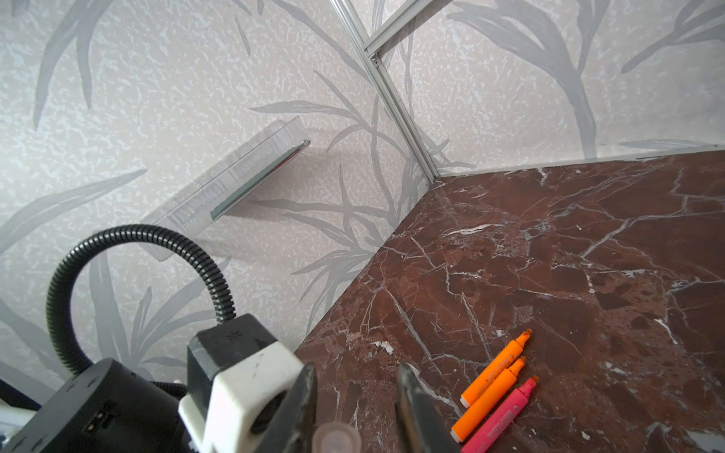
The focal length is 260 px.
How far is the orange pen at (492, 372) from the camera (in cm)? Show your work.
True span ≈ 12.4 cm
Opposite edges: (462, 404), (532, 330)
Apparent span = √((532 - 462)² + (404 - 330)²) = 102 px
Depth = focal length · true span / apparent span = 260 · 12.4 / 102 = 31.6 cm
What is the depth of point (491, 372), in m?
0.313
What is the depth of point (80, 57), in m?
0.439
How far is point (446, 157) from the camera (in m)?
0.759
